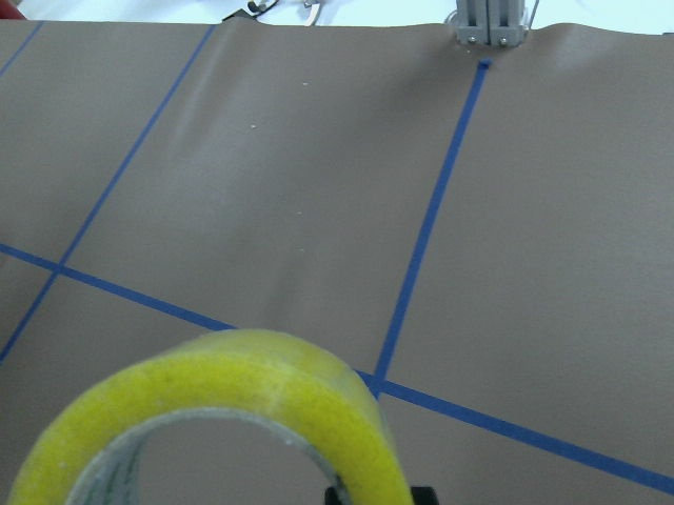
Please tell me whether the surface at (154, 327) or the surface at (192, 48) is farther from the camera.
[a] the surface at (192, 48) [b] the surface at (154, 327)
[a] the surface at (192, 48)
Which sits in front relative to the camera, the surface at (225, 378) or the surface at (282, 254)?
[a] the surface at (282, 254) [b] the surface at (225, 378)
[b] the surface at (225, 378)
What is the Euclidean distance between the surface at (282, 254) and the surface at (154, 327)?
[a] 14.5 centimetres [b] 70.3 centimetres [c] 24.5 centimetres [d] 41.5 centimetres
[a] 14.5 centimetres
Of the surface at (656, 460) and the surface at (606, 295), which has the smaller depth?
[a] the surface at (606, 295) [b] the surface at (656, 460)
[b] the surface at (656, 460)
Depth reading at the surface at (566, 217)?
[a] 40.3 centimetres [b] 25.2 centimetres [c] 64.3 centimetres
[a] 40.3 centimetres
